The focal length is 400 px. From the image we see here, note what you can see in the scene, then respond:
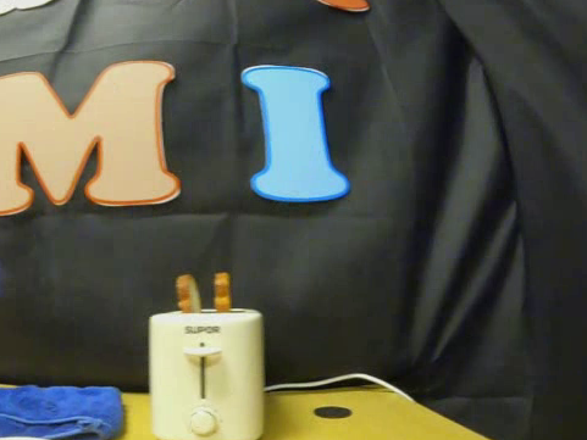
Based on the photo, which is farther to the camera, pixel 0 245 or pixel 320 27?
pixel 320 27

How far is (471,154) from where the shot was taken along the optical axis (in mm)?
705

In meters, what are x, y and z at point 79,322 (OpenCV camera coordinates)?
(-0.345, 0.183, 0.541)

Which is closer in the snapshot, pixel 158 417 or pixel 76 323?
pixel 158 417

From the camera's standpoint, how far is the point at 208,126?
64.2cm

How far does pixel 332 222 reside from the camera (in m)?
0.65

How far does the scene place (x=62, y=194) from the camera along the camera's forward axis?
0.55 metres

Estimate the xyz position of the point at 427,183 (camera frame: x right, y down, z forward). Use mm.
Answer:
(248, -84, 691)

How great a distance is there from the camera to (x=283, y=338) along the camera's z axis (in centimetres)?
60.5

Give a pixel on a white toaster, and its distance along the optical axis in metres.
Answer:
(205, 376), 0.355 metres

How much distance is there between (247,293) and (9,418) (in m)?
0.41

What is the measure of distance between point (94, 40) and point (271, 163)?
1.486 ft

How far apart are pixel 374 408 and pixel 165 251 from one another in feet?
1.39

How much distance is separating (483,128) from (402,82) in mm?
190

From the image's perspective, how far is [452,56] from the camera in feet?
2.54

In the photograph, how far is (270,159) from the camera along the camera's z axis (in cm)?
65.3

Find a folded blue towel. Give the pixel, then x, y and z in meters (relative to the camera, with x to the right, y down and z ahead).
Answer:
[9, 411], at (-0.335, 0.253, 0.319)

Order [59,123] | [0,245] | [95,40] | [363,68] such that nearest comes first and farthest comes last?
[0,245] → [59,123] → [95,40] → [363,68]

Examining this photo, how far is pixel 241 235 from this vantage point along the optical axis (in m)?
0.62
